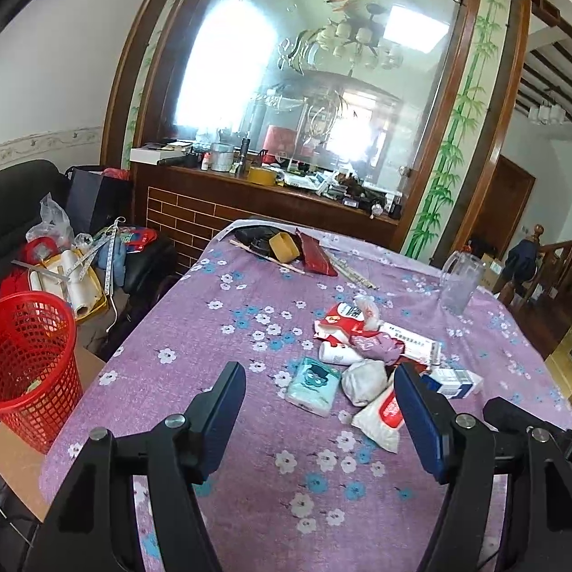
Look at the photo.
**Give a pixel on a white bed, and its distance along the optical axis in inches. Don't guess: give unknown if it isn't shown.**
unknown

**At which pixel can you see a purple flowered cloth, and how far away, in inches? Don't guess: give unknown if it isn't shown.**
(237, 329), 15.4in

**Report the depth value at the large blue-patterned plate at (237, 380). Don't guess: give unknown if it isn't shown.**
unknown

